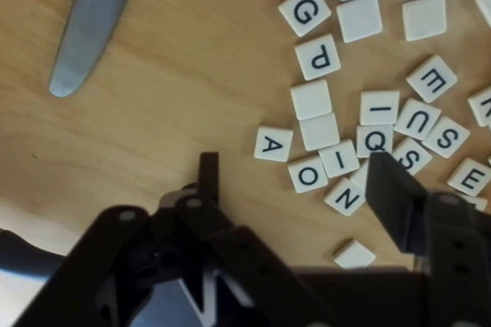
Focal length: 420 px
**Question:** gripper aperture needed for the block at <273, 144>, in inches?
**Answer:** 0.8 inches

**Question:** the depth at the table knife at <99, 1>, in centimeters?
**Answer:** 20.0 centimeters

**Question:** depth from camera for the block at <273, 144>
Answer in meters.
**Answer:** 0.226 meters

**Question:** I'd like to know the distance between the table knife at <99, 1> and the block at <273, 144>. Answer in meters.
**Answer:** 0.114 meters

